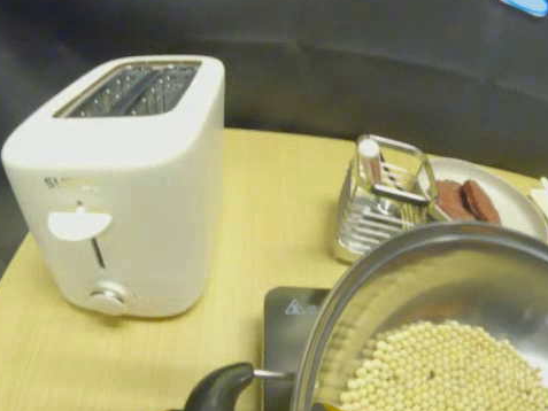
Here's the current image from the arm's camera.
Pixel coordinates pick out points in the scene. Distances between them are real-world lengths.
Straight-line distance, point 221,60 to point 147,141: 31.2 cm.
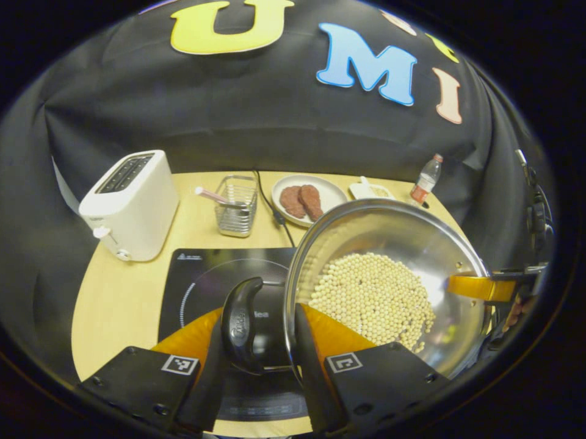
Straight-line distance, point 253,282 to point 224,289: 17.1 cm.
